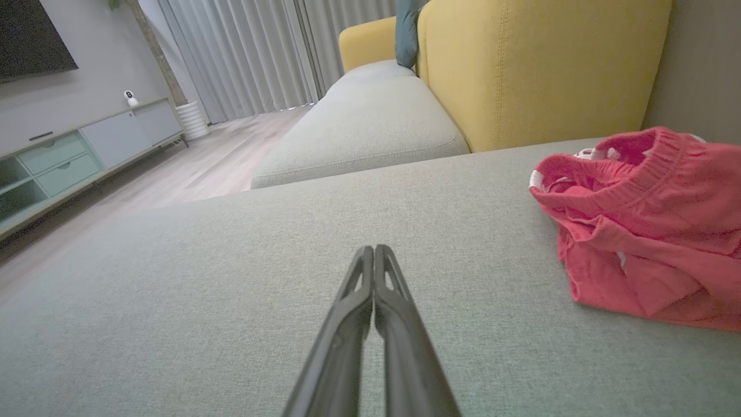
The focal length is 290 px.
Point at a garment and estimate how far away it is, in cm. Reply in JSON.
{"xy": [642, 226], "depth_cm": 16.8}
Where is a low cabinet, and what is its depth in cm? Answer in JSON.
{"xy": [70, 156], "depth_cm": 180.9}
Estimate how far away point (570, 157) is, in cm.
22.4
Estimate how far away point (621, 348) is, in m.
0.174
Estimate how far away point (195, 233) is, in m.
0.405
